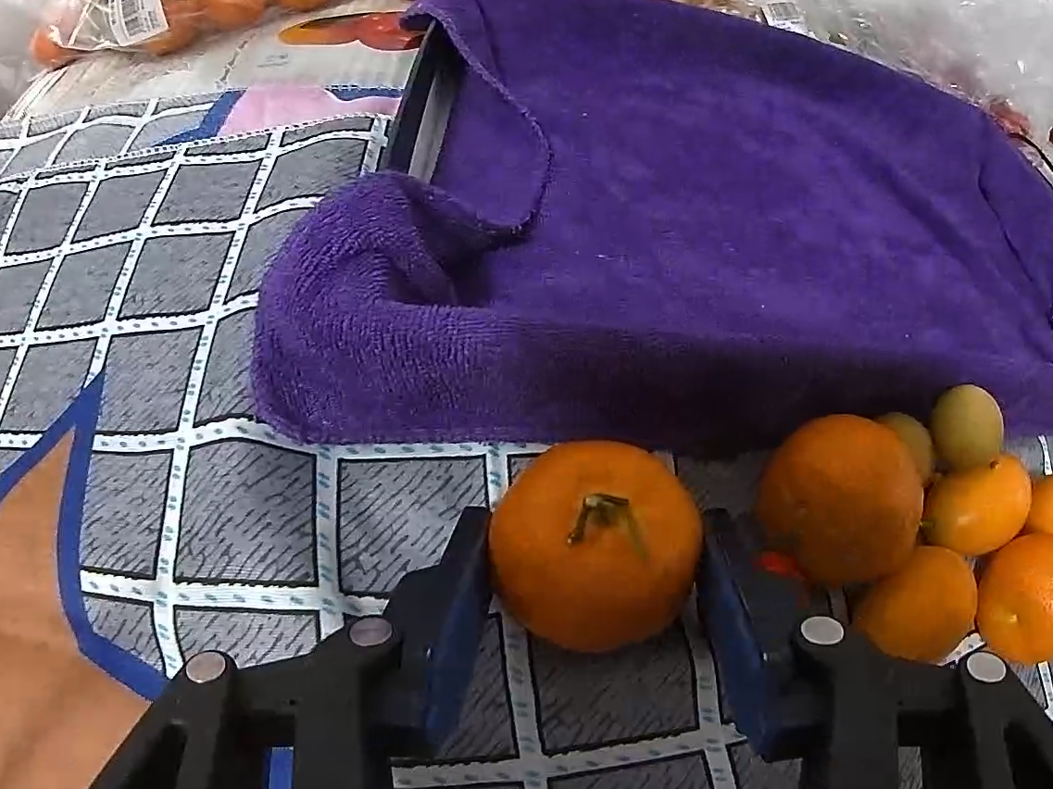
camera range to the large orange seen at (595,531): 9.5 centimeters
grip width for the large orange seen at (595,531): 3.8 centimeters
